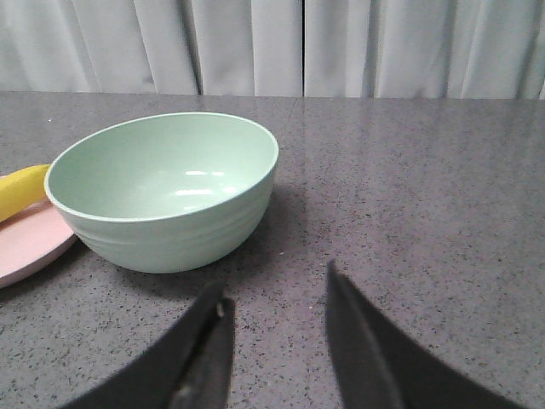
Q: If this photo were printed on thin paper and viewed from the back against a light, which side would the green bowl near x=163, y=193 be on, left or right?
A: right
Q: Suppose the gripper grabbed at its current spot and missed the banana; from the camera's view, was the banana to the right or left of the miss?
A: left
